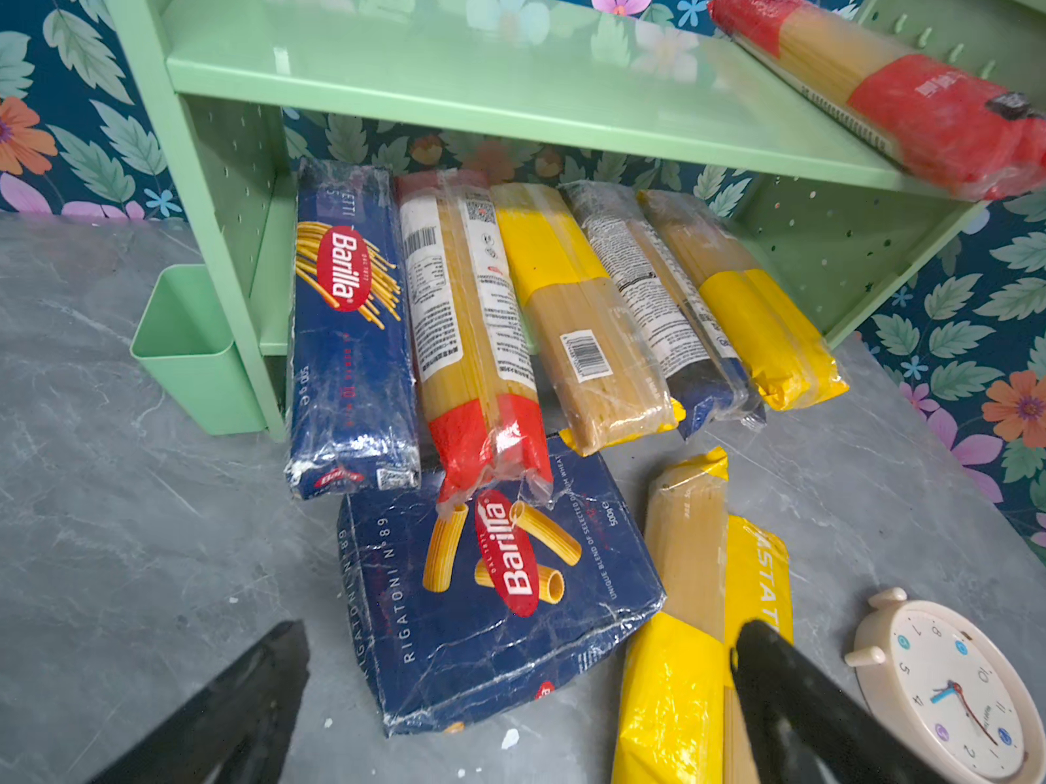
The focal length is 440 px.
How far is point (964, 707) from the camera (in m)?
0.346
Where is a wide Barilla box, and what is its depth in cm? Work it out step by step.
Location: (499, 594)
Edges: (352, 632), (635, 523)
Size in the image = √((635 − 352)² + (632 − 523)²) = 303 px
Actual size ≈ 20.4 cm
Depth = focal length × actual size / size in the image = 440 × 20.4 / 303 = 29.6 cm
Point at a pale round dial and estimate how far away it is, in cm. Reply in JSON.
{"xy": [952, 687], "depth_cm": 35.4}
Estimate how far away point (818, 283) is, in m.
0.434
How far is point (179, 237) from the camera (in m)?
0.497
